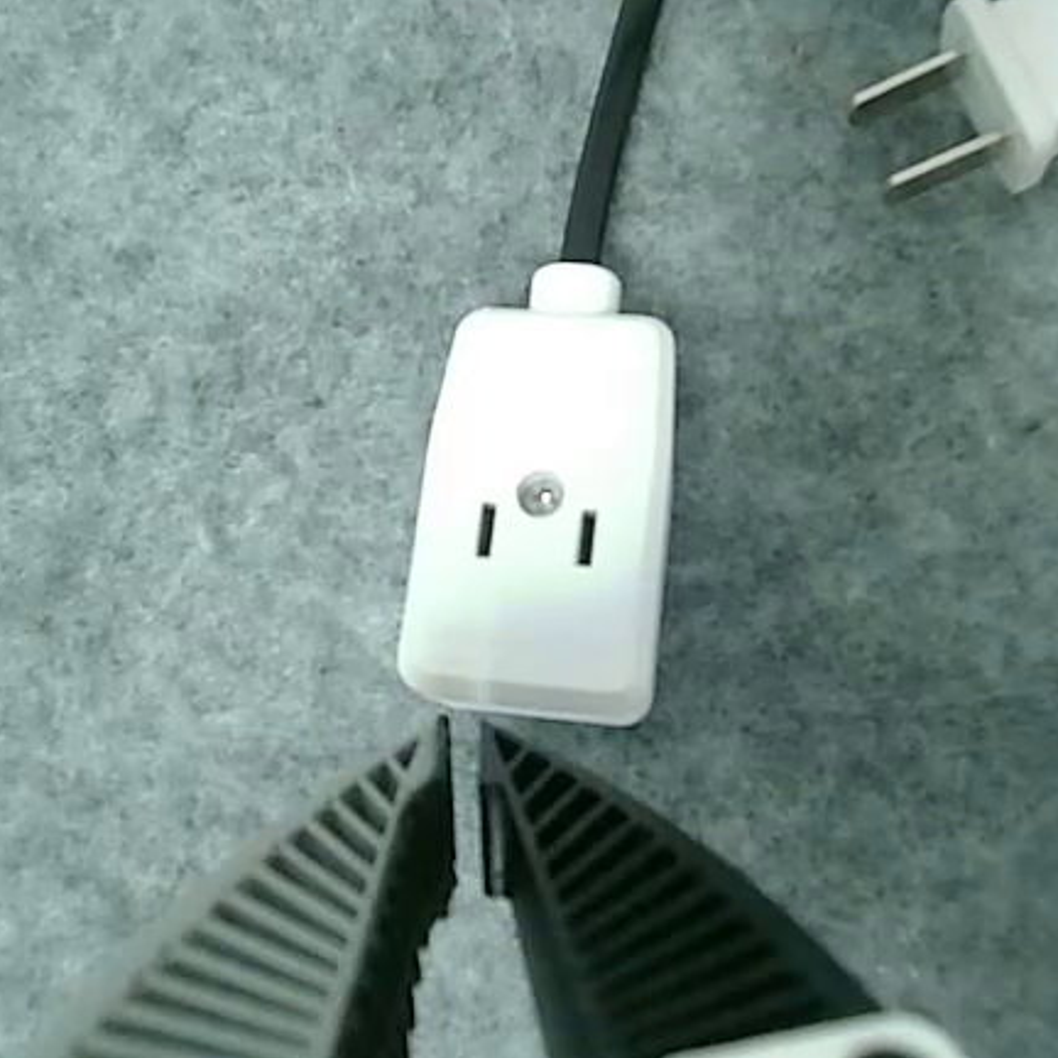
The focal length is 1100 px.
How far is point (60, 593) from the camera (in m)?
0.16
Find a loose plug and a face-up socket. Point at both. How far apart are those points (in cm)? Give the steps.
Loose plug: at (1015, 89), depth: about 13.5 cm
Face-up socket: at (537, 549), depth: about 12.9 cm
Offset across the image: about 8.1 cm
Depth offset = 13.5 - 12.9 = 0.6 cm
Total distance = sqrt(offset across the image^2 + depth offset^2) = sqrt(8.1^2 + 0.6^2) = 8.1 cm
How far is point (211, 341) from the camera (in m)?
0.16
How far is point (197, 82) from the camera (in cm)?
16.3
